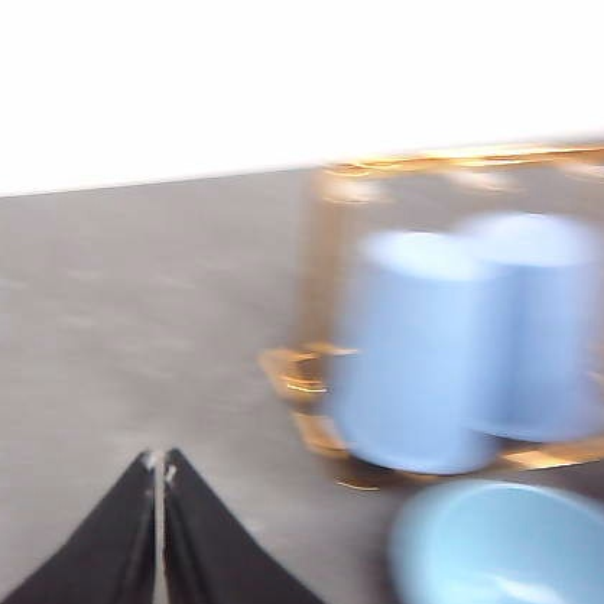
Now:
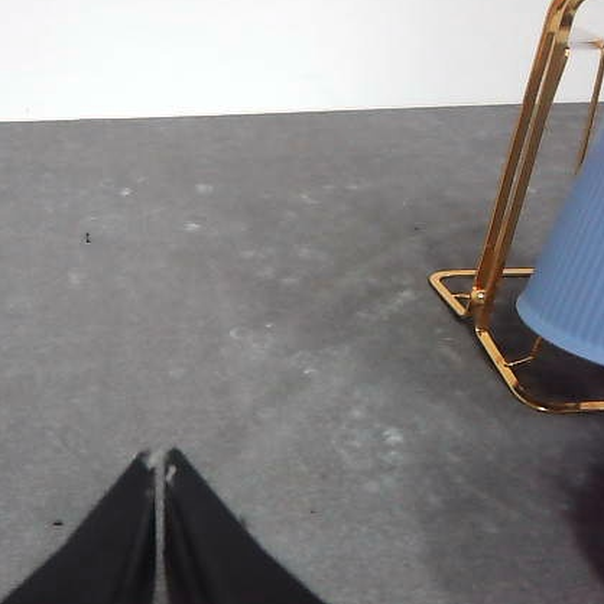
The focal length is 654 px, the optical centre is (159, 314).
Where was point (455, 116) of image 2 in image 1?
[301, 175]
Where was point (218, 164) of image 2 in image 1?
[97, 245]
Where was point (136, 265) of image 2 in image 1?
[29, 370]
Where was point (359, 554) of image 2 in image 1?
out of view
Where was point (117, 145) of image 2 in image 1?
[3, 228]
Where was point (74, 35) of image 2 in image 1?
out of view
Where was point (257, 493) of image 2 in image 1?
hidden
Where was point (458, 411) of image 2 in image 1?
[291, 493]
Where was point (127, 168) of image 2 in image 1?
[14, 256]
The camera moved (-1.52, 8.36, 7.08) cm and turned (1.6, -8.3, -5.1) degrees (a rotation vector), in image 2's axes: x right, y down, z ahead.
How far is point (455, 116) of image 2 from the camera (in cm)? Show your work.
Same point in image 1: (301, 175)
Lens distortion: small
Corrected for the turn = (301, 175) rotated by (-1.6, 8.3, 5.1) degrees = (415, 206)
Shift in y = 206 - 116 = 90 px
Pixels from centre = 206 - 314 = -108 px
Depth = (focal length · move down - pixels from centre · move ahead) / shift = (654 · 8.36 - (-108) · 7.08) / 90 = (5467.44 - (-764.64)) / 90 = 6232.08 / 90 = 69.2 cm
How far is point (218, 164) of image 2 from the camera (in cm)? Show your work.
Same point in image 1: (97, 245)
Lens distortion: small
Corrected for the turn = (97, 245) rotated by (-1.6, 8.3, 5.1) degrees = (197, 263)
Shift in y = 263 - 164 = 99 px
Pixels from centre = 263 - 314 = -51 px
Depth = (focal length · move down - pixels from centre · move ahead) / shift = (654 · 8.36 - (-51) · 7.08) / 99 = (5467.44 - (-361.08)) / 99 = 5828.52 / 99 = 58.9 cm
